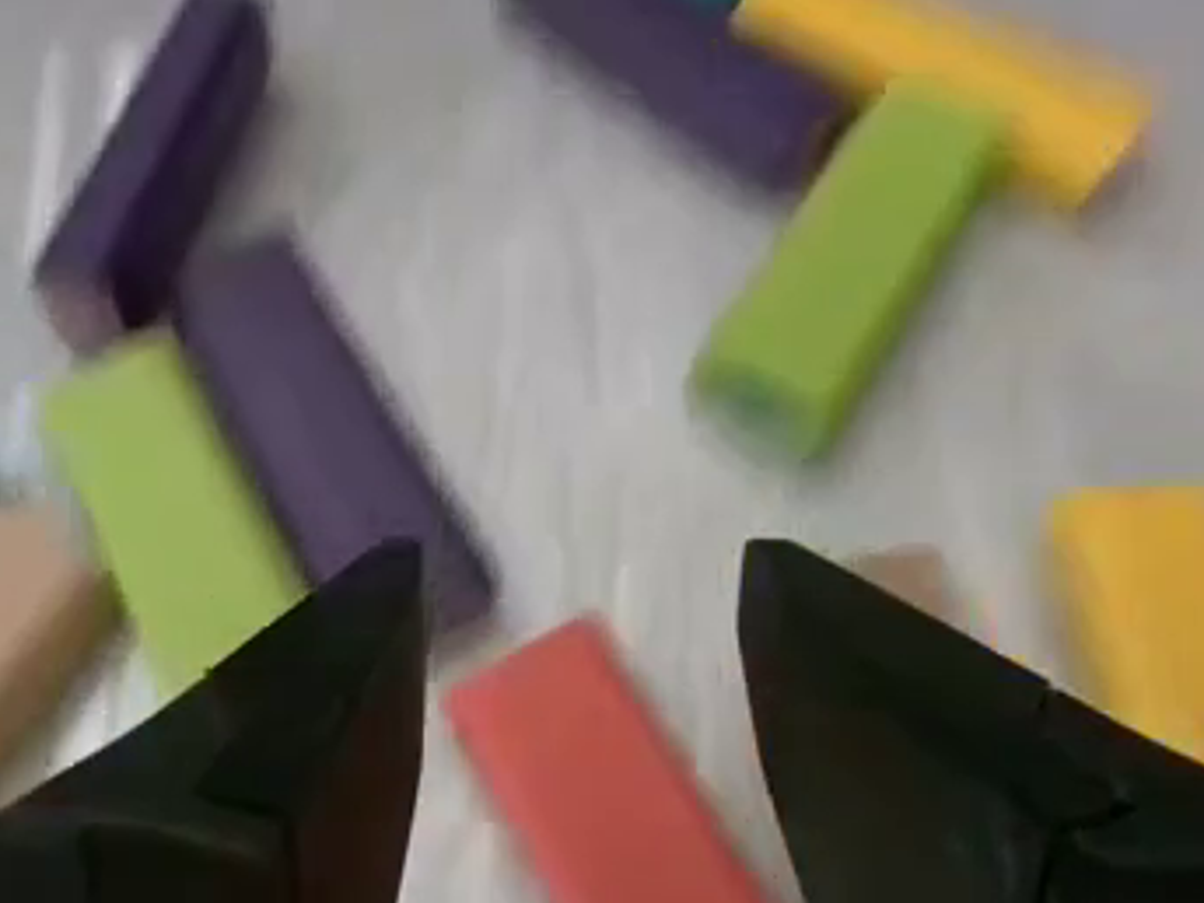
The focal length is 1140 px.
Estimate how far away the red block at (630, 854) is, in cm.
14.4
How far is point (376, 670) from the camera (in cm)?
8.0
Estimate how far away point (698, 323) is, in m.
0.20
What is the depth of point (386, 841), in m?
0.09
